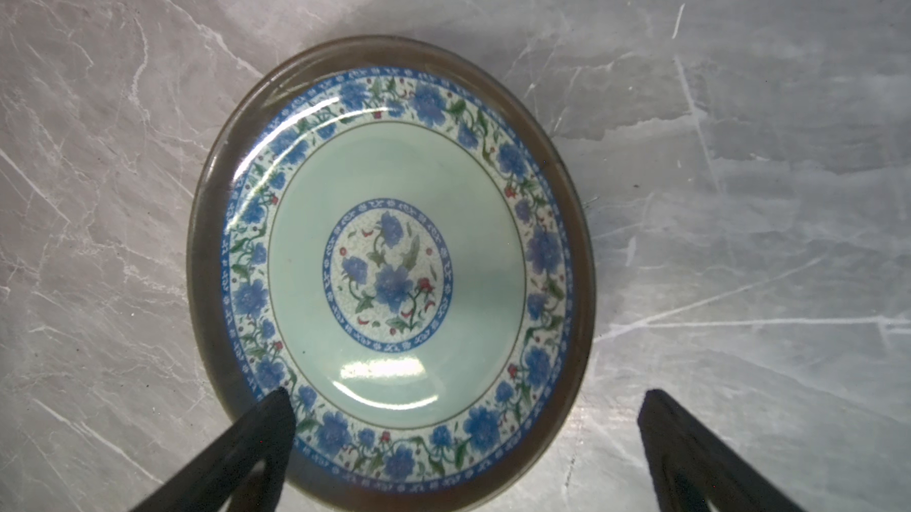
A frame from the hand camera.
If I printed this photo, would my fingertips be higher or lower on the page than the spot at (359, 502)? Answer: higher
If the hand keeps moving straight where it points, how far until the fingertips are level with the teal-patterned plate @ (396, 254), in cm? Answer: 4.5 centimetres
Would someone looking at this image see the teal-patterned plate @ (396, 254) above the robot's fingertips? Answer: yes
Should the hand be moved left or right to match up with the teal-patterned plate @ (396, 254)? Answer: left
